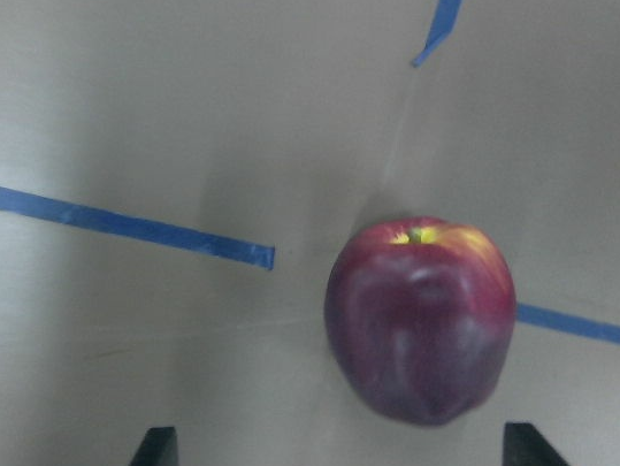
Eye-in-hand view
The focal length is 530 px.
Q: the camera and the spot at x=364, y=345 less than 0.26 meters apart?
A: yes
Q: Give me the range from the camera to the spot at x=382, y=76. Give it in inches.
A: The camera is separated from the spot at x=382, y=76 by 9.3 inches.
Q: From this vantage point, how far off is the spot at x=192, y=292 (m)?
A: The spot at x=192, y=292 lies at roughly 0.243 meters from the camera.
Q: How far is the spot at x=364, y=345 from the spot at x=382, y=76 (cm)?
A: The 3D distance between the spot at x=364, y=345 and the spot at x=382, y=76 comes to 11.7 centimeters.
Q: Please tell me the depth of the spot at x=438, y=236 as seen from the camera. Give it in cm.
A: The estimated depth of the spot at x=438, y=236 from the camera is 20.2 centimeters.
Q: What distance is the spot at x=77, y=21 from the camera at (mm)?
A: The camera is separated from the spot at x=77, y=21 by 214 millimeters.
